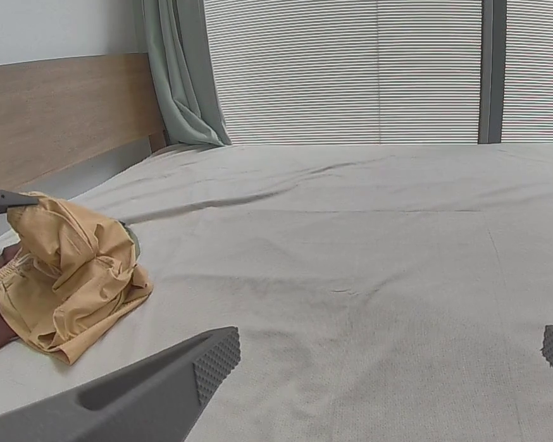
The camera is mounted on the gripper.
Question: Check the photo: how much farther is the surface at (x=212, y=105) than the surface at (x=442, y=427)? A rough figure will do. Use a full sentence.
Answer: The additional distance from the camera to the surface at (x=212, y=105), beyond the surface at (x=442, y=427), is 1251 mm.

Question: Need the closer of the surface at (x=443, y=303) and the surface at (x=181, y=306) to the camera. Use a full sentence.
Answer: The surface at (x=443, y=303) and the surface at (x=181, y=306) differ in depth, and the closer of them is the surface at (x=443, y=303).

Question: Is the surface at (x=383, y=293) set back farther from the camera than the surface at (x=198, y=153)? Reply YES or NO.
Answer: NO

